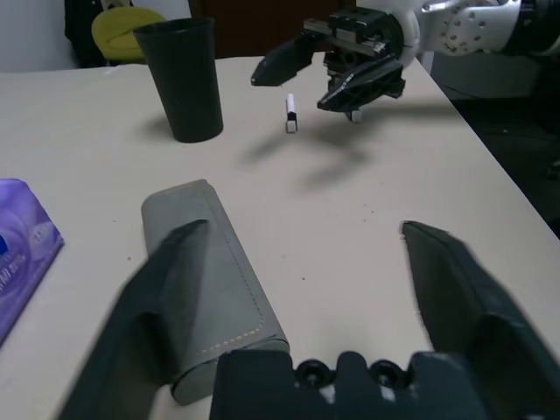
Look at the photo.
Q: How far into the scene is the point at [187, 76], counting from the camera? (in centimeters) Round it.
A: The depth is 35 cm.
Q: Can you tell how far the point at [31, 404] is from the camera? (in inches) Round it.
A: Somewhere near 7 in.
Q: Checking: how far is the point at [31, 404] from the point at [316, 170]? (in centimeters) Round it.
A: Straight line: 26 cm.
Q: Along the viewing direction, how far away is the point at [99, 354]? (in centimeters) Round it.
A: Maybe 7 cm.
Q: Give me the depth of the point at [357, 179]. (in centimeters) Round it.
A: Looks like 30 cm.
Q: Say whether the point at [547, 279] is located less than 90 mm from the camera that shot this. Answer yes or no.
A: No
